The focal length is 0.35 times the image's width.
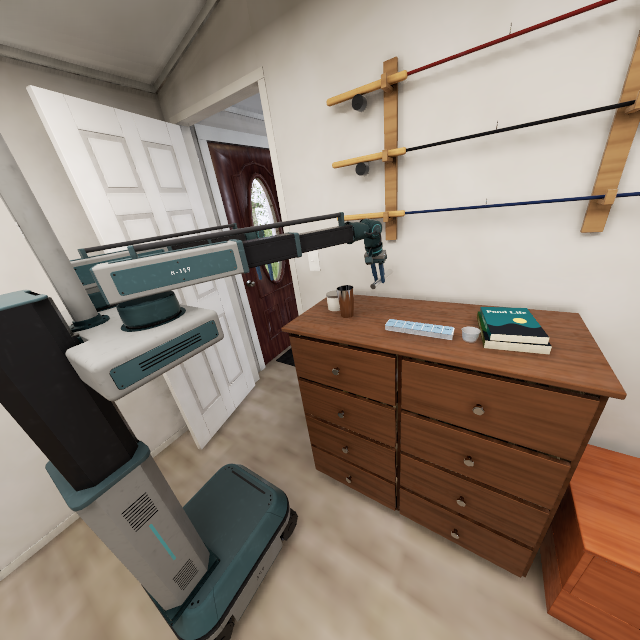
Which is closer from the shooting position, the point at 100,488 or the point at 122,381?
the point at 122,381

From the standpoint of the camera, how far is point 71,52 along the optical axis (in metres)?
1.168

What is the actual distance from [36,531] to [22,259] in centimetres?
142.4

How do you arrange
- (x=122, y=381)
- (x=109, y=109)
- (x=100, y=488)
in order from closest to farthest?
1. (x=122, y=381)
2. (x=100, y=488)
3. (x=109, y=109)

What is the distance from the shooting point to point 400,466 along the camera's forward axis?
3.536ft

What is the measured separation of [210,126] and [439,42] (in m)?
1.636

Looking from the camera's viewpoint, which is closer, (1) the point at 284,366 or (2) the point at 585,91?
(2) the point at 585,91

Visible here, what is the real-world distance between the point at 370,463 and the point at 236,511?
2.156 feet

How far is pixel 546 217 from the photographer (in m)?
0.856

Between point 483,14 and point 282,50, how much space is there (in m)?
0.762

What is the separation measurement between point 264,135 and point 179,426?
257.7cm

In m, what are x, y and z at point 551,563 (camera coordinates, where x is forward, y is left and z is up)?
(0.969, -0.893, -0.940)

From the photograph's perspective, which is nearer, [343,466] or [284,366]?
[343,466]

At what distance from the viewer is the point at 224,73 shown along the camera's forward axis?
1251 mm

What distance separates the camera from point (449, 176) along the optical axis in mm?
949

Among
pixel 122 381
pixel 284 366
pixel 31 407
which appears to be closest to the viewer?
pixel 122 381

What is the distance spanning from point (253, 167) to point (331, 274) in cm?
150.9

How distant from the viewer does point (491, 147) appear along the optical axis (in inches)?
33.70

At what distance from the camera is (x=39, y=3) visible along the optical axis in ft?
3.133

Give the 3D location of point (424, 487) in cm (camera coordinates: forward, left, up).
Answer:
(105.2, -43.8, -70.2)

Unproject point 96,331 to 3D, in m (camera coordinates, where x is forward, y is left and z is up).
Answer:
(0.619, 0.552, -0.028)

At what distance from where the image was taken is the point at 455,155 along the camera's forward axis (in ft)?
3.000

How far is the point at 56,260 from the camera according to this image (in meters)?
0.591
